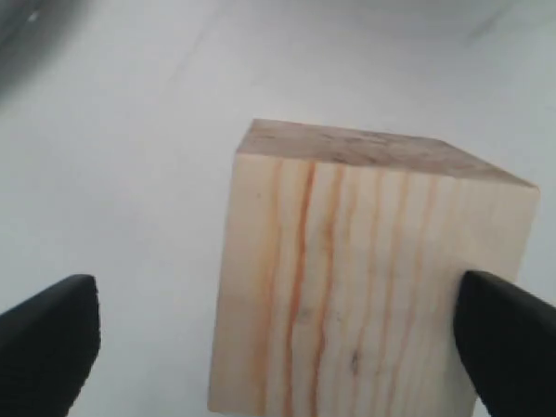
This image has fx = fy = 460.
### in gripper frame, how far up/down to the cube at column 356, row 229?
0.024 m up.

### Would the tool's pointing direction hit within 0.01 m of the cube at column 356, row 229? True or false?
False.

